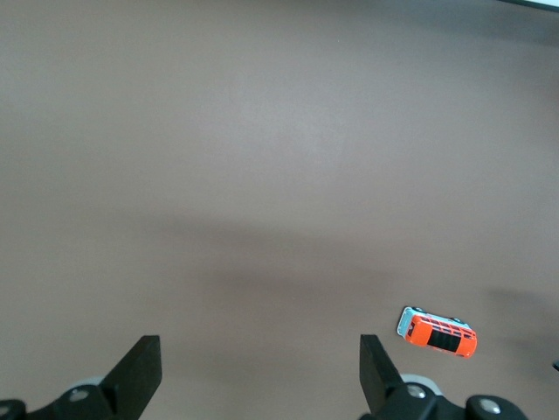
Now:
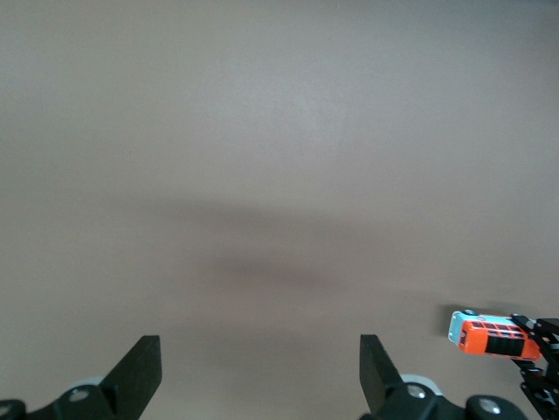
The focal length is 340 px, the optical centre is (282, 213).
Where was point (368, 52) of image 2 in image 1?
[365, 83]
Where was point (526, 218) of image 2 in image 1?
[514, 239]
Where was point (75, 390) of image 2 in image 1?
on the gripper
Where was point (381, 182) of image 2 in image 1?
[377, 203]
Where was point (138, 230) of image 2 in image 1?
[145, 245]
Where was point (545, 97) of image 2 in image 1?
[528, 128]
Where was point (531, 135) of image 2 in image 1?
[517, 162]
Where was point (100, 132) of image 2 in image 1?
[112, 151]
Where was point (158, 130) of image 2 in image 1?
[168, 151]
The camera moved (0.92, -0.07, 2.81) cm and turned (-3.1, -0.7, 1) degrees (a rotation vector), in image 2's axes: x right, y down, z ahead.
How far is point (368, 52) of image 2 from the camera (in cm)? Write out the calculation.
Match in image 1: (365, 83)
Lens distortion: small
Corrected for the turn = (365, 83) rotated by (3.1, 0.7, -1) degrees = (369, 59)
Shift in y = 59 − 52 = 7 px, too small to triangulate
Depth ≈ 50.1 cm
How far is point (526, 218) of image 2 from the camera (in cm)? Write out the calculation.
Match in image 1: (514, 239)
Lens distortion: small
Corrected for the turn = (514, 239) rotated by (3.1, 0.7, -1) degrees = (520, 217)
Shift in x = 520 − 526 = -6 px, too small to triangulate
Depth ≈ 54.7 cm
